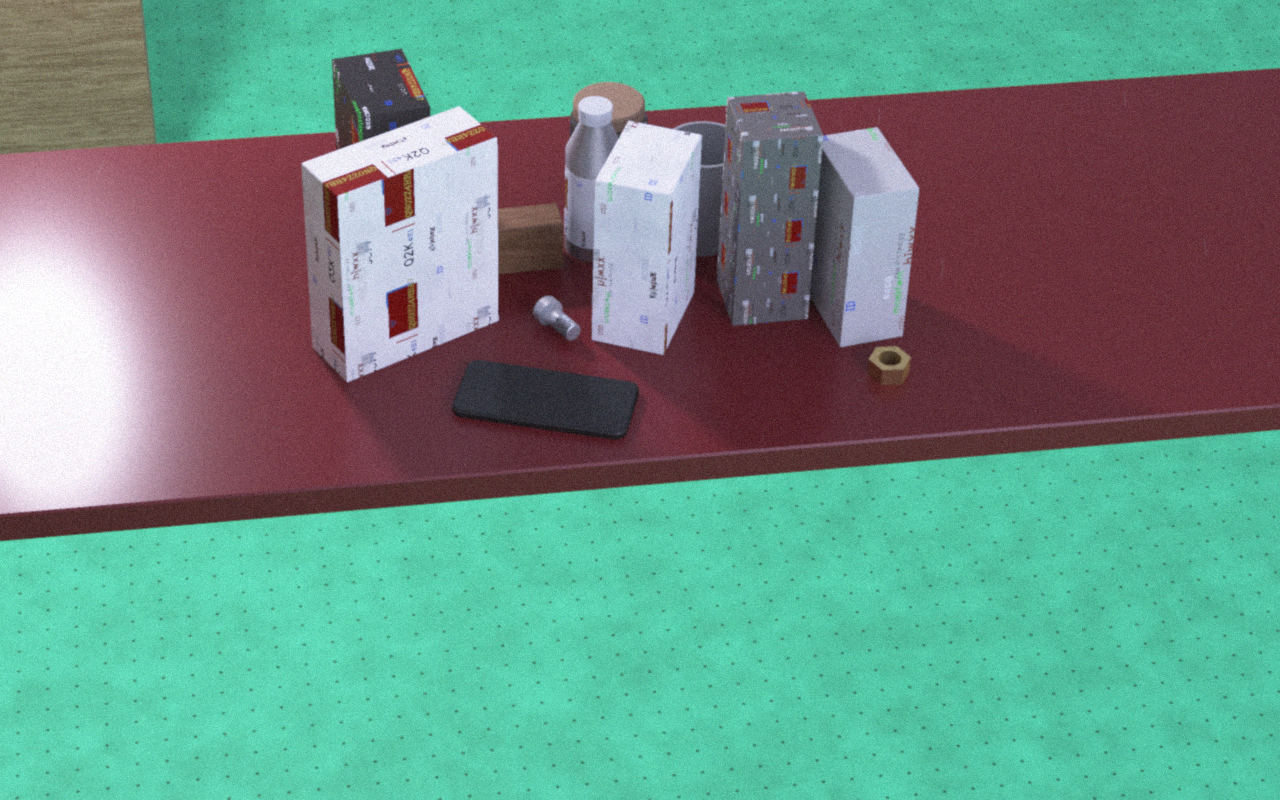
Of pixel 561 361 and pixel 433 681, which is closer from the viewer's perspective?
pixel 561 361

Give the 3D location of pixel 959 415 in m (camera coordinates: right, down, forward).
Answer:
(0.274, 0.013, 2.354)

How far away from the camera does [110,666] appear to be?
327.0 centimetres

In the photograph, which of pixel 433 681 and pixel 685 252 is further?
pixel 433 681

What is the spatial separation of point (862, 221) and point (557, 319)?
284 millimetres

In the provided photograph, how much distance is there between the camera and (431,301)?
7.785 feet

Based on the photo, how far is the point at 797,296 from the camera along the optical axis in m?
2.434

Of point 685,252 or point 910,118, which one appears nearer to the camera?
point 685,252

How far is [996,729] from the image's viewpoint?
3.231 metres

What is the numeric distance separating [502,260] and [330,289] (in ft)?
0.698

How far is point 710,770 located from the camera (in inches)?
124.72

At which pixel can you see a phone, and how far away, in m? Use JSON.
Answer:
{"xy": [546, 399], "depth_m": 2.342}

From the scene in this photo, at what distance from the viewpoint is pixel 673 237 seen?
234.4 centimetres

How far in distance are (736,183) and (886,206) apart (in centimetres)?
13.1

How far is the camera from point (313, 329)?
238.4cm

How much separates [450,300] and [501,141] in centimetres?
31.7

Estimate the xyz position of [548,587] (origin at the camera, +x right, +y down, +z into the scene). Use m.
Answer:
(-0.113, 0.232, 3.397)

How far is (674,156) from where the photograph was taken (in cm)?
234.2
